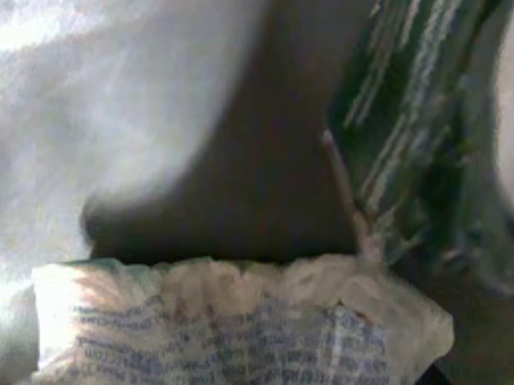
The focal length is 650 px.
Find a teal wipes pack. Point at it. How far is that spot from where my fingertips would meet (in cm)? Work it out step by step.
Where the fingertips would meet: at (224, 376), depth ≈ 9.5 cm
Teal wipes pack: at (229, 376), depth ≈ 7.8 cm
Forward = object depth - fingertip depth = 7.8 - 9.5 = -1.7 cm
Right of the fingertips ≈ 0.1 cm
Down from the fingertips ≈ -0.6 cm
Total distance = sqrt(forward^2 + right^2 + down^2) = sqrt((-1.7)^2 + 0.1^2 + (-0.6)^2) = 1.8 cm
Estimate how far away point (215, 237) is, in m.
0.09
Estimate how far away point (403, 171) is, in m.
0.06
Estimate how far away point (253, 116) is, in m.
0.08
